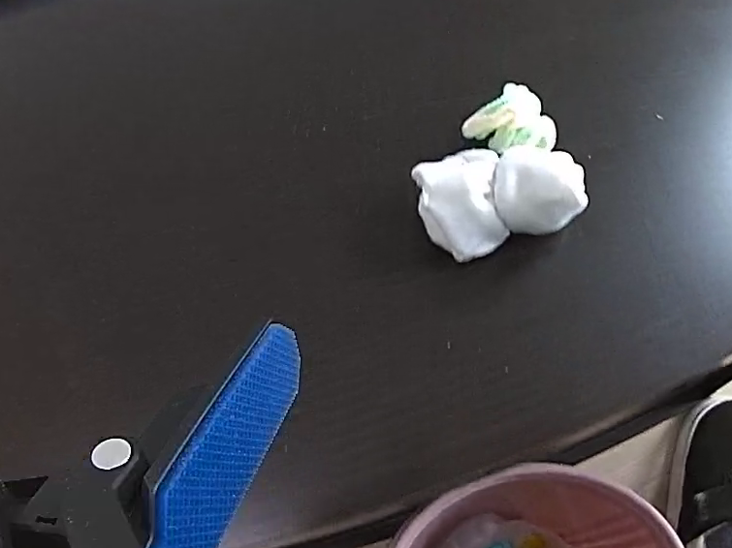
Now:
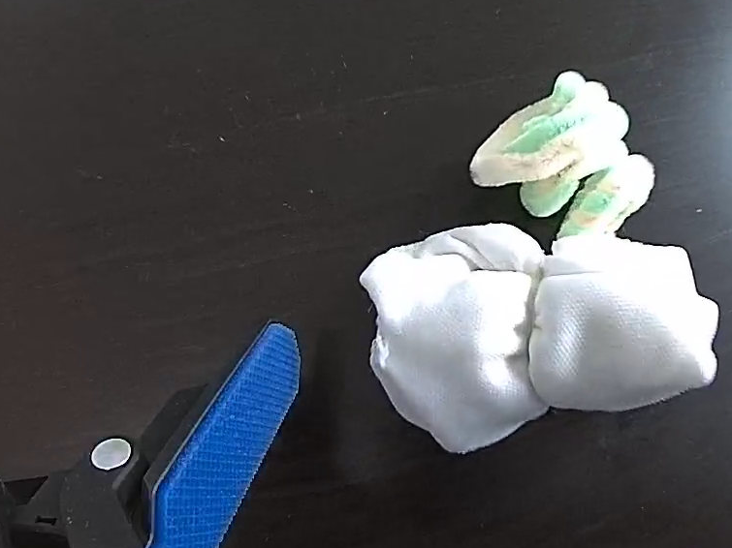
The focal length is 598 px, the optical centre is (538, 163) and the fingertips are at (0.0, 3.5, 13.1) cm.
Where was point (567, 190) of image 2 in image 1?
[511, 134]
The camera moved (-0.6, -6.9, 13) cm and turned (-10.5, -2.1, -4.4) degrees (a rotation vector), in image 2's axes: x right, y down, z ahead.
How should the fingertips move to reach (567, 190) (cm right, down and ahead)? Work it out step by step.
Match in image 1: (511, 134)
Lens distortion: small
Corrected for the turn = (511, 134) rotated by (10.5, 2.1, 4.4) degrees = (539, 21)
Shift in y = 21 - 190 = -169 px
Pixels from centre = 21 - 163 = -142 px
Depth = (focal length * move down - pixels from centre * move ahead) / shift = (598 * (-6.9) - (-142) * 13) / (-169) = (-4126.2 - (-1846)) / (-169) = -2280.2 / (-169) = 13.5 cm
Right of the camera = (x - centre x) * depth / focal length = (567 - 538) * 13.5 / 598 = 0.7 cm
Down from the camera = (y - centre y) * depth / focal length = (190 - 163) * 13.5 / 598 = 0.6 cm
Offset = (right, down, depth) - fingertips = (0.7, 0.6, 13.5) - (0.0, 3.5, 13.1) = (0.7, -2.9, 0.4) cm
Between the fingers? no
